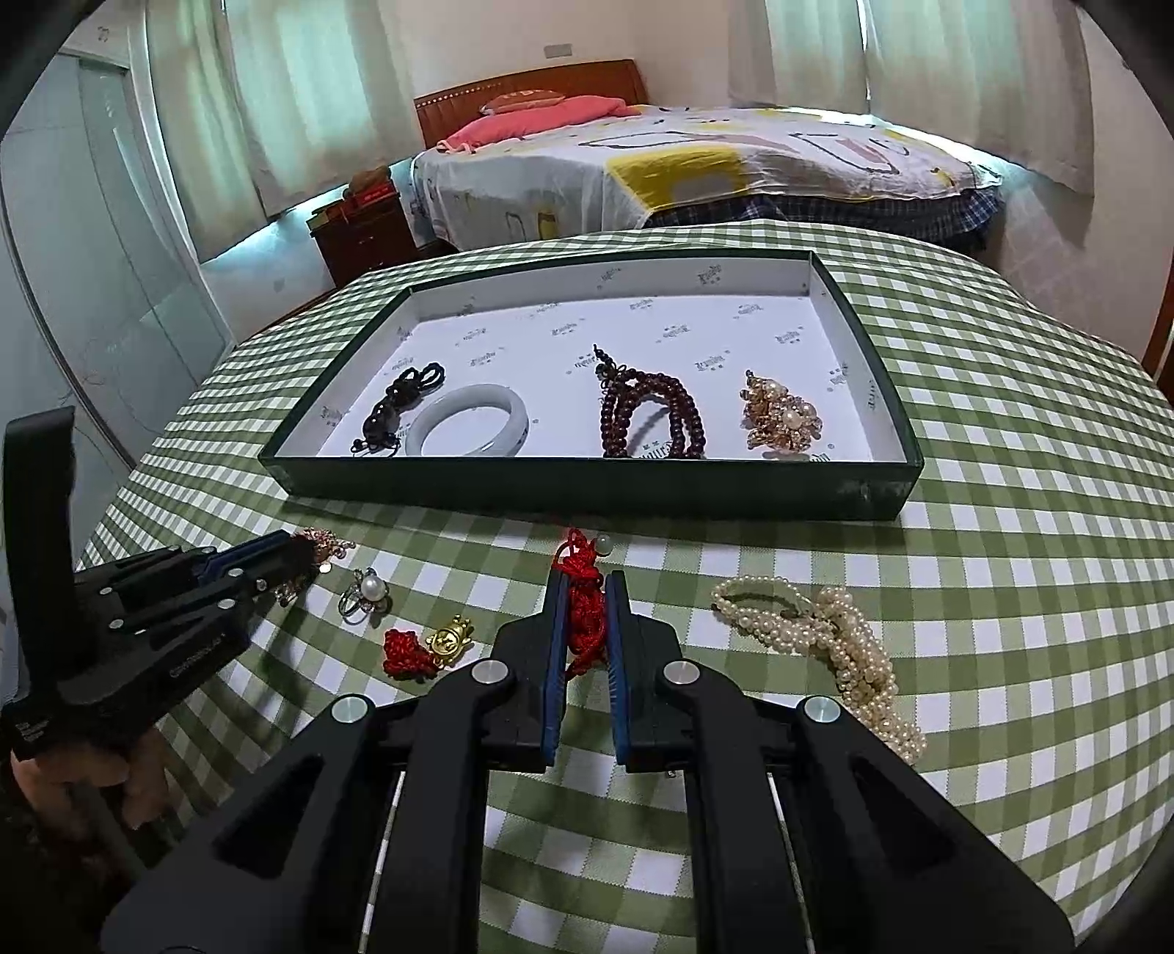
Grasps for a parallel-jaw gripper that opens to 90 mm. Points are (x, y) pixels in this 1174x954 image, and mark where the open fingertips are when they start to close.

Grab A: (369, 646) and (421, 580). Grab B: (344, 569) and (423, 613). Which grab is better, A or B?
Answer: B

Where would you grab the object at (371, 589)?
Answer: [[349, 625], [402, 565]]

